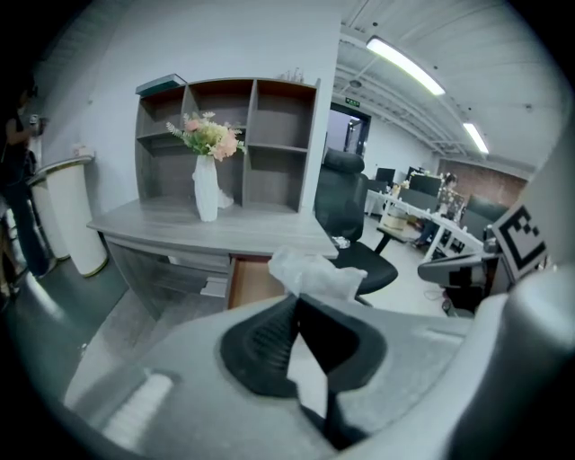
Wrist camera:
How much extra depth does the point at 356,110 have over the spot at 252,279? Just about 204.0 centimetres.
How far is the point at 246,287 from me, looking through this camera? About 38.0 centimetres.
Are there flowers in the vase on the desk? Yes, there are.
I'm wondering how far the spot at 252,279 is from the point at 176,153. That's roughly 77.0 centimetres.
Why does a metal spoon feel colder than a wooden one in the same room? Metal conducts heat away from your hand faster than wood does.
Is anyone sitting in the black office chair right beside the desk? No, it's empty.
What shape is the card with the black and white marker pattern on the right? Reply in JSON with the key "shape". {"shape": "square"}
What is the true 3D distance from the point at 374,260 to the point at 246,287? Around 80.3 centimetres, point to point.
